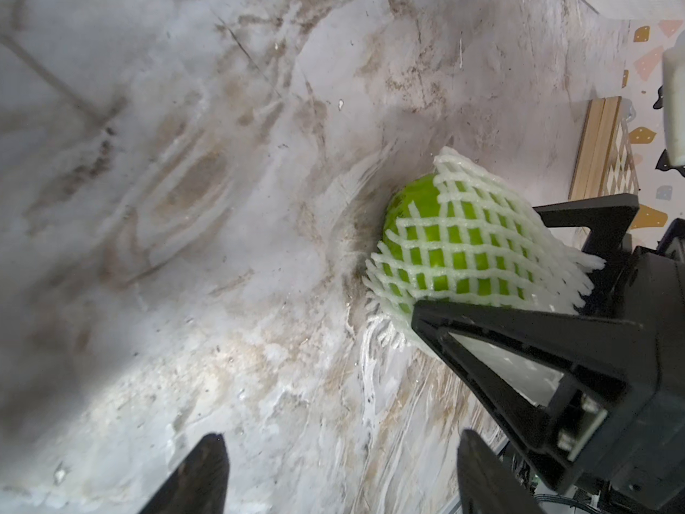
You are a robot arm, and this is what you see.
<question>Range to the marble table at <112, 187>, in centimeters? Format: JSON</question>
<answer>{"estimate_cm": 10.4}</answer>
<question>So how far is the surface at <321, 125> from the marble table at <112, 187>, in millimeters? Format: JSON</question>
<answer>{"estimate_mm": 81}</answer>
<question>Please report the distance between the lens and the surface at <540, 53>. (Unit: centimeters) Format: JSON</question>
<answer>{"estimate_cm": 30.5}</answer>
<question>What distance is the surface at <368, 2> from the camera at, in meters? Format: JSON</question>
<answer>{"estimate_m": 0.162}</answer>
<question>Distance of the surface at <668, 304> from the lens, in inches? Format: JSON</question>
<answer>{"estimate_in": 5.0}</answer>
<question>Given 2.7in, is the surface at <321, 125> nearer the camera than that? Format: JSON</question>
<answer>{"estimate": false}</answer>
